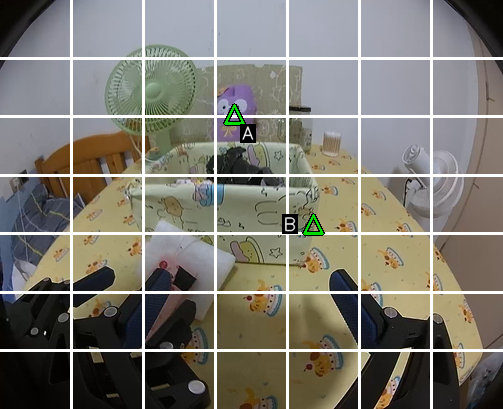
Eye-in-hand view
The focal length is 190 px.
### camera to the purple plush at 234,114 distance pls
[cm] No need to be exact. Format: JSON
{"value_cm": 50}

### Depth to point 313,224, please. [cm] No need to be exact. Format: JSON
{"value_cm": 17}

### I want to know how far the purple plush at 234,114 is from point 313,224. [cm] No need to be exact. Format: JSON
{"value_cm": 45}

